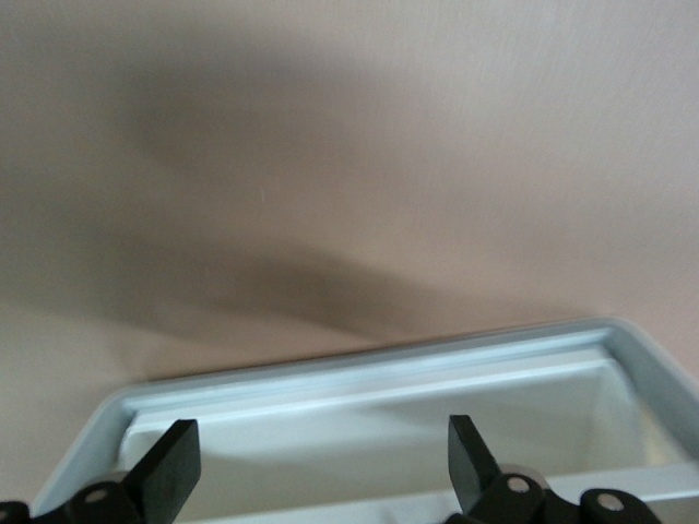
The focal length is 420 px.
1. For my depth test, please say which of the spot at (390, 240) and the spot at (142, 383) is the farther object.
spot at (142, 383)
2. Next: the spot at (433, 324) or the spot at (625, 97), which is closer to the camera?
spot at (625, 97)
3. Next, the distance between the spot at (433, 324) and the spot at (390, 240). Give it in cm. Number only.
5.5
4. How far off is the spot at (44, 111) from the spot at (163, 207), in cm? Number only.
5.7
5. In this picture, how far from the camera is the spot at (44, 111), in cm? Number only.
17.0
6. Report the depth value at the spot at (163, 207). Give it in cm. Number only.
19.1
